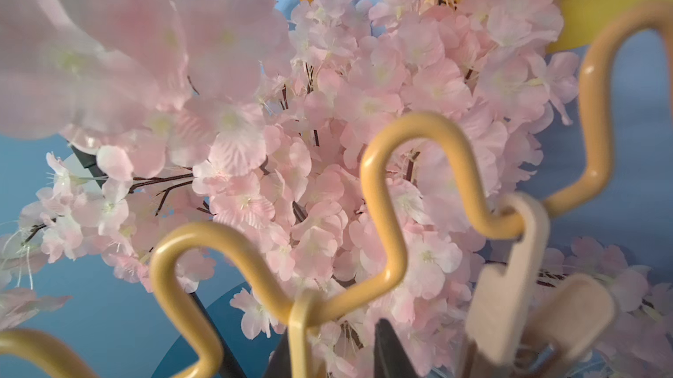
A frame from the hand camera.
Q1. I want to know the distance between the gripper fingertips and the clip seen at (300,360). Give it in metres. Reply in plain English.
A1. The gap is 0.019 m.

